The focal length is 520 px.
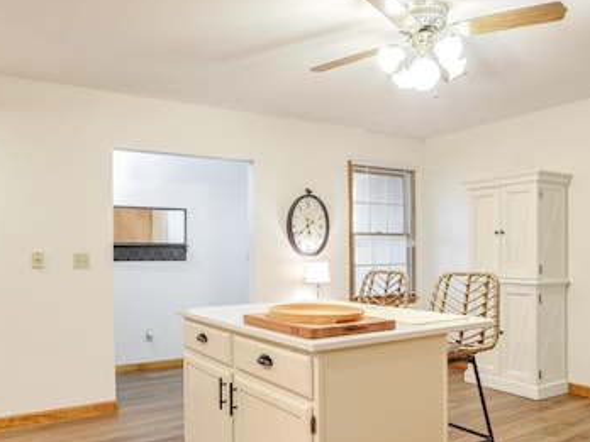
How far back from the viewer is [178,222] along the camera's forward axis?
5.30m

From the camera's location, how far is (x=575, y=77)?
3697 mm

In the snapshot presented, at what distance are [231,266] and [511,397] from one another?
9.78ft

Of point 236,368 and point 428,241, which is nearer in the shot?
point 236,368

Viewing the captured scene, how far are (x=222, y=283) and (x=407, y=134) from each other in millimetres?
2505

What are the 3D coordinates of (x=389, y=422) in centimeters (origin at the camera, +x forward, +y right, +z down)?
(180, 33, 71)

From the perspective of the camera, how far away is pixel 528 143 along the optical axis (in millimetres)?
4685

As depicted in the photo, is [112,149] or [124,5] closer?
[124,5]

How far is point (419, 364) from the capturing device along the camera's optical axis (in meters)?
1.89

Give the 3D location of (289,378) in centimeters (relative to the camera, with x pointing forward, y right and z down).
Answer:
(178, -2, 55)

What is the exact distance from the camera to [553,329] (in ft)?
13.7

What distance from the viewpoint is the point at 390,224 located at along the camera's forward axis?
5470mm

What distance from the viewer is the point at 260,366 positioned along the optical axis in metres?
1.95

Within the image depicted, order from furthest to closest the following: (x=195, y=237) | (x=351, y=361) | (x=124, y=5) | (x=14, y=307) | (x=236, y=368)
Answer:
(x=195, y=237)
(x=14, y=307)
(x=124, y=5)
(x=236, y=368)
(x=351, y=361)

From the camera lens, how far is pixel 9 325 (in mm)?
3360

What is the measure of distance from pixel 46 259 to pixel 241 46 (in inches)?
77.2

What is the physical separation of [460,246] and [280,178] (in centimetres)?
196

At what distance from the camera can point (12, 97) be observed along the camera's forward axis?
346cm

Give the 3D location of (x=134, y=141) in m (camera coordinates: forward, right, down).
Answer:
(3.91, -1.22, -0.60)

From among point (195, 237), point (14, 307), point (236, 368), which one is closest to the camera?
point (236, 368)

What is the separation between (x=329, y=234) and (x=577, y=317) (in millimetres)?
2172

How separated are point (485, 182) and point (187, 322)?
9.93 ft

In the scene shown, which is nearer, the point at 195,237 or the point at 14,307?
the point at 14,307
